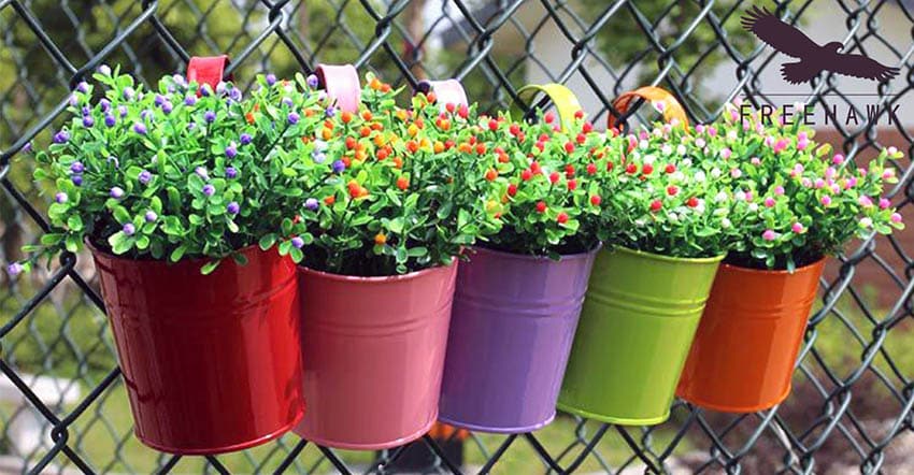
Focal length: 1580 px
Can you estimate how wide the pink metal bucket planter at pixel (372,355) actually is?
~99 millimeters

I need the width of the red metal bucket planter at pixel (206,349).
~109 millimeters

